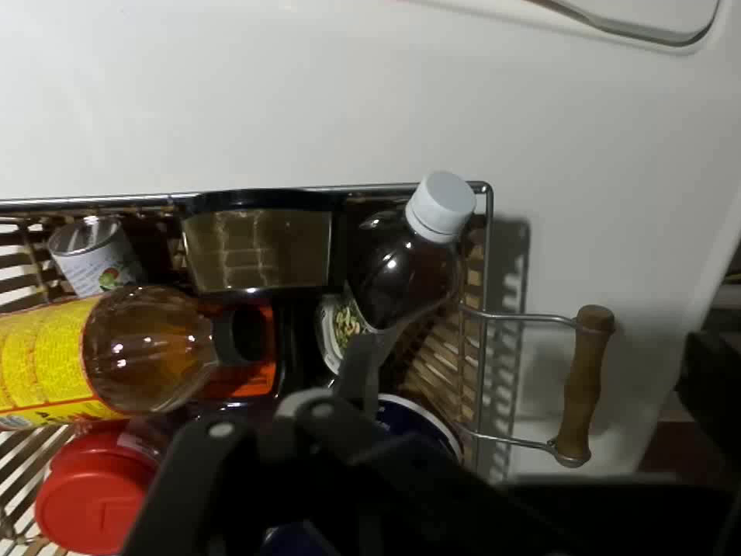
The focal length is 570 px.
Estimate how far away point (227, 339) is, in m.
0.309
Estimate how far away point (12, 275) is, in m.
0.362
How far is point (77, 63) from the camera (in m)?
0.341
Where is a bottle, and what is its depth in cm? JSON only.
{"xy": [109, 356], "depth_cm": 28.3}
